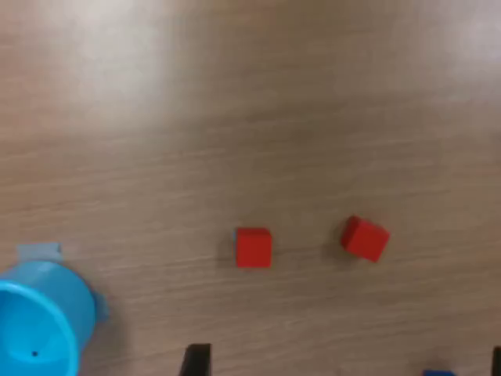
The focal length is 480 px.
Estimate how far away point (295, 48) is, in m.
0.37
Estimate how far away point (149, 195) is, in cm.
37.7
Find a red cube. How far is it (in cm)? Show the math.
Location: (253, 242)
Edges: (236, 247), (271, 247)
Apparent size = 271 - 236 = 35 px
Physical size ≈ 2.6 cm
Depth = focal length × physical size / apparent size = 480 × 2.6 / 35 = 35.7 cm
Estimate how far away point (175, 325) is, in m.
0.39
